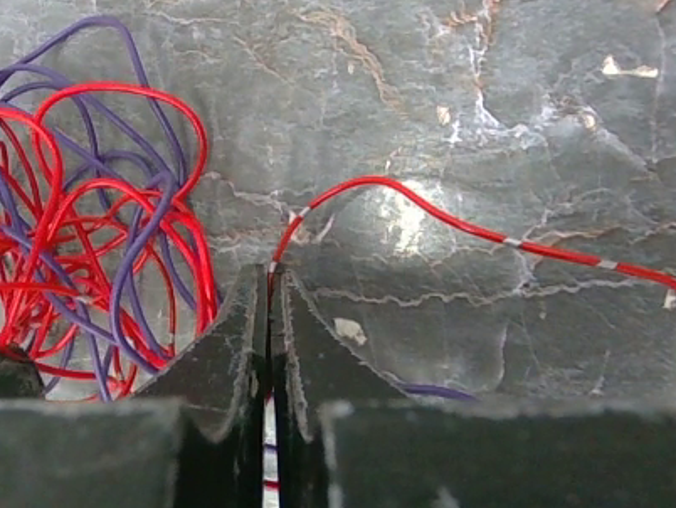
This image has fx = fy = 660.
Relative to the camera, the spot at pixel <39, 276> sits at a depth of 171 mm.
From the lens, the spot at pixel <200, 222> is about 163 mm away.
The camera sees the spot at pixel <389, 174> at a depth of 141 mm.
